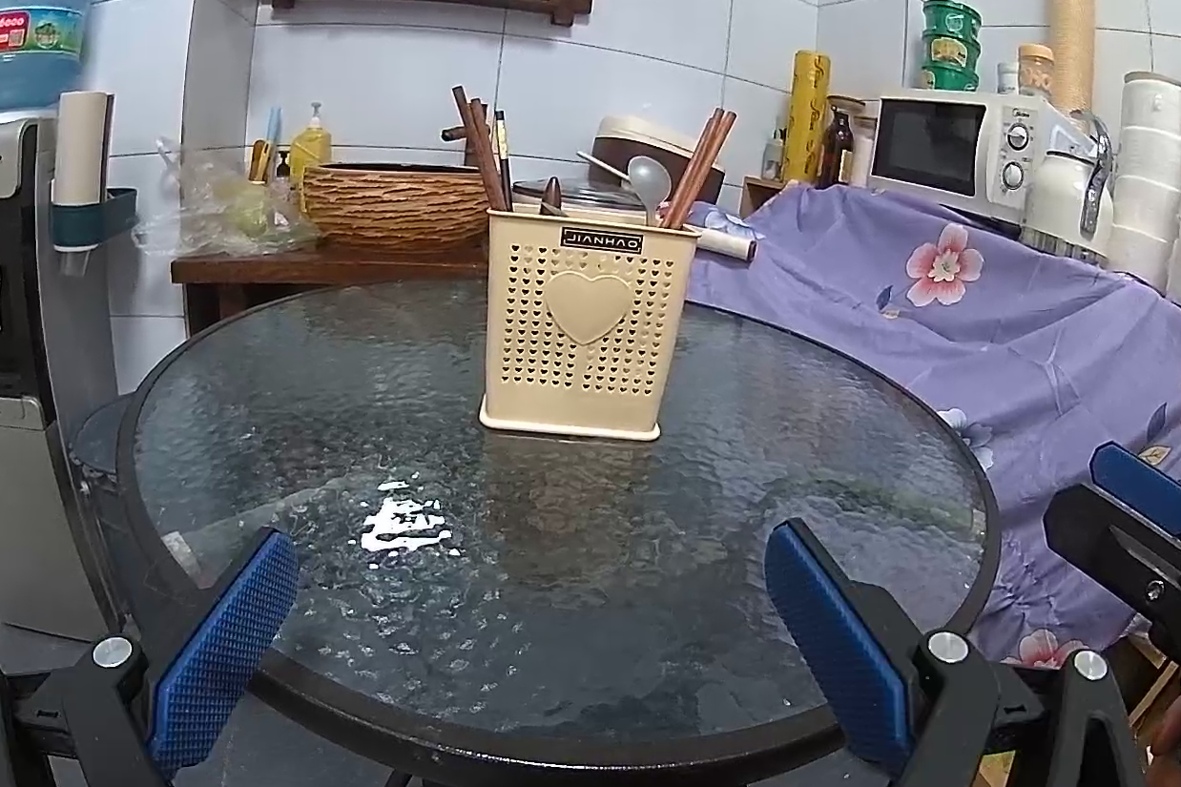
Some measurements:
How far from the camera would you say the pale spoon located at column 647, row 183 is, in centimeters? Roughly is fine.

41 centimeters

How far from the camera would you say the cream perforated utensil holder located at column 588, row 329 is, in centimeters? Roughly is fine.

39 centimeters

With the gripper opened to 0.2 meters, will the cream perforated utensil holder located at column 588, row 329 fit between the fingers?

yes

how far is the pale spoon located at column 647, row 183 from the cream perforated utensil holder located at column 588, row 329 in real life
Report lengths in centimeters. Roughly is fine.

12 centimeters

